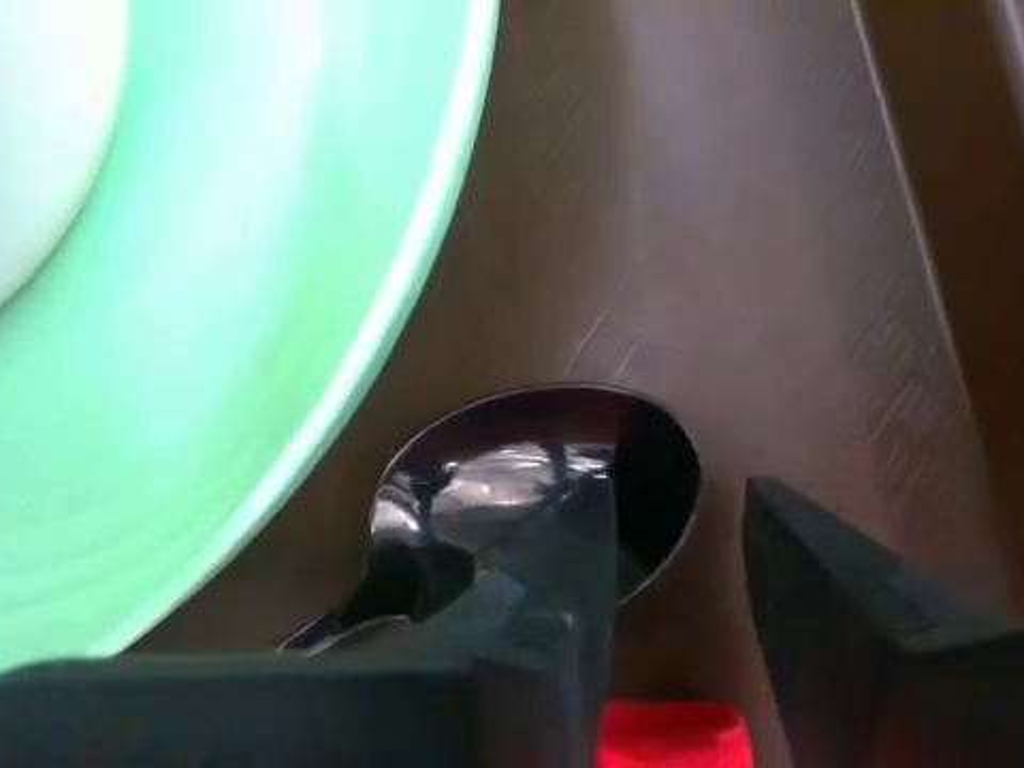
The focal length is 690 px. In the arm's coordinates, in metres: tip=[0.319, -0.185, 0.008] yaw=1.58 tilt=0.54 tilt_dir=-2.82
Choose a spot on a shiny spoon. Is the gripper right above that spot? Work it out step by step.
Shiny spoon: pixel (534, 481)
Going straight down, the gripper lands at: (680, 502)
Offset right in the image: about -0.026 m
Offset up in the image: about 0.003 m
Image right, in the arm's axes = (cos(yaw), sin(yaw)) = (cos(1.58), sin(1.58)) = (-0.009, 1.000)
Image up, in the arm's axes = (-sin(yaw), cos(yaw)) = (-1.000, -0.009)
Move = offset right * image right + offset up * image up = -0.026 * (-0.009, 1.000) + 0.003 * (-1.000, -0.009) = (-0.003, -0.026) m
Target = tip + move = (0.319, -0.185) + (-0.003, -0.026) = (0.316, -0.211) m
Distance to move = sqrt((-0.003)^2 + (-0.026)^2) = 0.026 m
Lined up (within 0.02 m)? 0.026 >= 0.02, so no
